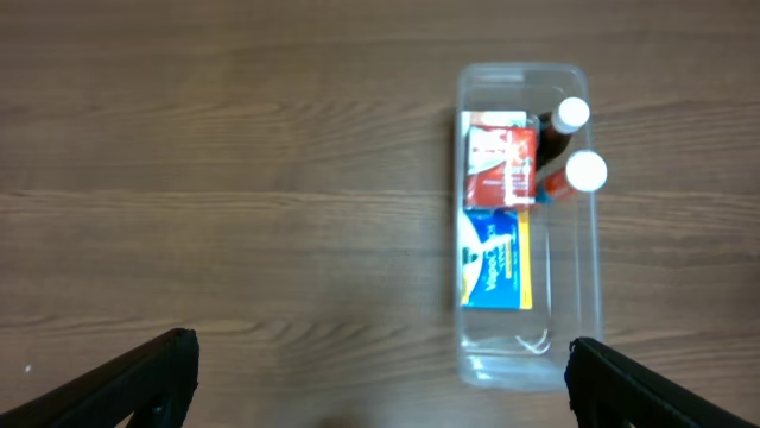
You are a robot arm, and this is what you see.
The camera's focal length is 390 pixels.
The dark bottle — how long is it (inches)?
3
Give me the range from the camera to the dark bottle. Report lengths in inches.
15
